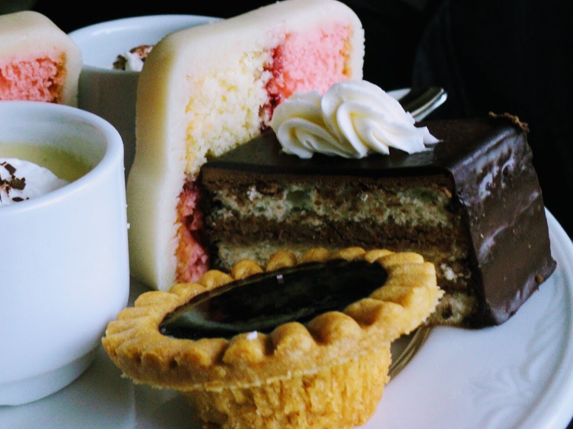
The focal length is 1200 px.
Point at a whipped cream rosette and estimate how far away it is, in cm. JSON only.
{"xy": [347, 122], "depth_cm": 27.3}
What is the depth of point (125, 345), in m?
0.230
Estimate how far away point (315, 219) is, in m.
0.281
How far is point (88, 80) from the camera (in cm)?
29.2
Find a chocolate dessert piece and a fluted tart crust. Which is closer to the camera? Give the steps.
Chocolate dessert piece: pixel (397, 212), depth ~ 27.3 cm
Fluted tart crust: pixel (282, 340), depth ~ 21.8 cm
Compare the depths: 21.8 < 27.3
Closer to the camera: fluted tart crust
